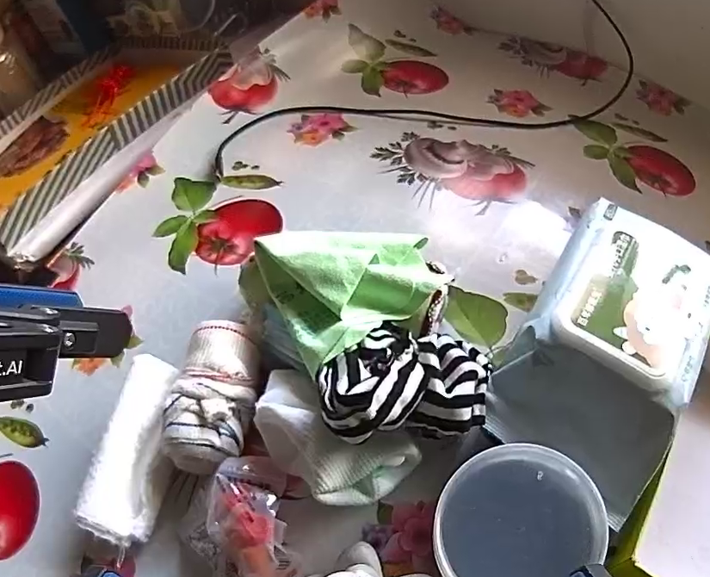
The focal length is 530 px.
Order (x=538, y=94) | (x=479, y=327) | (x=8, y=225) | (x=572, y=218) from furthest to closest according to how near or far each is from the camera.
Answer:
(x=538, y=94)
(x=8, y=225)
(x=572, y=218)
(x=479, y=327)

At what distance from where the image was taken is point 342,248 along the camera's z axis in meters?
0.284

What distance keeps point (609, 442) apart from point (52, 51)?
0.833m

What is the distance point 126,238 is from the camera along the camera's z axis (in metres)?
0.400

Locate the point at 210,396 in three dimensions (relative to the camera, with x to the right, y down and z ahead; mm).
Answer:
(-72, 52, 252)

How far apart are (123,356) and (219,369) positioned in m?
0.107

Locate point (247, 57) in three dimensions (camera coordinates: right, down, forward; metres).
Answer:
(-0.099, -0.228, 0.472)

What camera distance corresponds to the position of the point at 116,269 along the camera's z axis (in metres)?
0.378

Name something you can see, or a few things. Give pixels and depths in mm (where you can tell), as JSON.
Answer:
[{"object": "clear round tub", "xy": [518, 531]}, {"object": "green cloth", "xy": [335, 290], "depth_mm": 259}, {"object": "striped black-and-white cloth", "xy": [402, 376], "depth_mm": 211}, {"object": "small plastic bag", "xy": [240, 531], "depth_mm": 213}, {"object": "rolled white towel", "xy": [124, 454], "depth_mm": 249}]

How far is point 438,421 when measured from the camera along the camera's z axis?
0.698 ft

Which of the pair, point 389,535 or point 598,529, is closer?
point 598,529

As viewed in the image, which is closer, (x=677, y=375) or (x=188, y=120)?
(x=677, y=375)

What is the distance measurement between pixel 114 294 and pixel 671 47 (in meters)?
0.565

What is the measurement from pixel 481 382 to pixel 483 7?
1.616ft

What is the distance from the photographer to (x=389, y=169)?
41.1cm

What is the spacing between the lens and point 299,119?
0.470 metres

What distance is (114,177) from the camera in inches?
18.81

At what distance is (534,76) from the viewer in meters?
0.504
